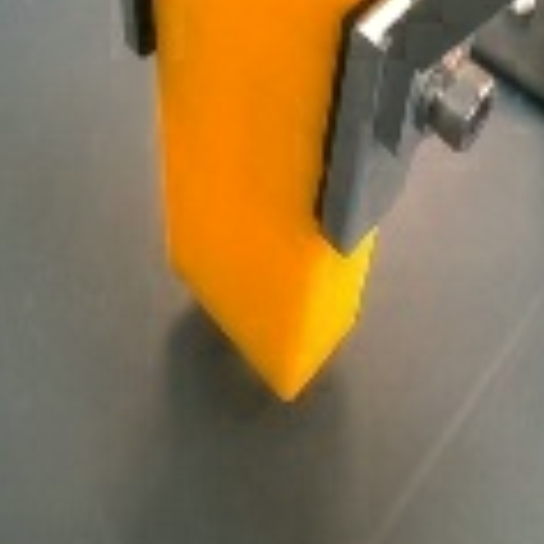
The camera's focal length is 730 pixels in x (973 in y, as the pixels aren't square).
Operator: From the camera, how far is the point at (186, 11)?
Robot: Its depth is about 0.138m.
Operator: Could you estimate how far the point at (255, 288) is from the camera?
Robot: Somewhere near 0.168m.
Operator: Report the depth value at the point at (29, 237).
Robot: Roughly 0.221m.
